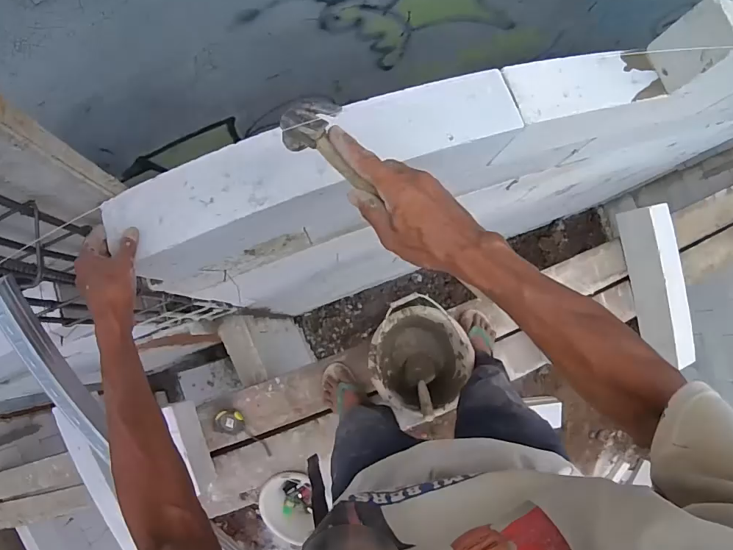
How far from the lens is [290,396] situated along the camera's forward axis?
4.386 ft

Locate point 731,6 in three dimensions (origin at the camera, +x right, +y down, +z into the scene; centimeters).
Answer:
(52.9, -42.2, 42.7)

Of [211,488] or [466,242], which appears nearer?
[466,242]

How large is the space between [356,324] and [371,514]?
2680mm

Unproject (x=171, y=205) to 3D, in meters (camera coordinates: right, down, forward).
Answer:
(-0.260, -0.089, 0.555)

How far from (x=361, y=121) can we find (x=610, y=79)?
0.419 m

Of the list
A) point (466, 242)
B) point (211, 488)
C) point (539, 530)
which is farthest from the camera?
point (211, 488)

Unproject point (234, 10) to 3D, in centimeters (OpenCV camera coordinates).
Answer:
(-42.5, -77.4, 114.6)

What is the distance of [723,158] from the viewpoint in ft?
6.271

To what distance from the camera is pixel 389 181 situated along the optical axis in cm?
40.8

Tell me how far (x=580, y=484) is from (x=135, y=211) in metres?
0.591

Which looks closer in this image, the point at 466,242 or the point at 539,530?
the point at 539,530

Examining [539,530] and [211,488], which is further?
[211,488]

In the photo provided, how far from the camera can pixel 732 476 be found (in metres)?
0.195

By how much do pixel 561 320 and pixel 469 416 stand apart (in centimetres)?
45.0

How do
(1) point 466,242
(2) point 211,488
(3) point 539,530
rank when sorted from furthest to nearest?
(2) point 211,488
(1) point 466,242
(3) point 539,530

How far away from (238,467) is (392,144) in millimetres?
1204

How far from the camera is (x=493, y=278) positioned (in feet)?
1.273

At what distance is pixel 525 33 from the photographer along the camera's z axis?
178.0 centimetres

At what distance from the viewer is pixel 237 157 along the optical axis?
1.842 ft

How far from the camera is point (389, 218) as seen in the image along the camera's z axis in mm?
424

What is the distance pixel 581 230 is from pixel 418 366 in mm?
2708

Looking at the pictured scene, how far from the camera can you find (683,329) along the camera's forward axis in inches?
50.59
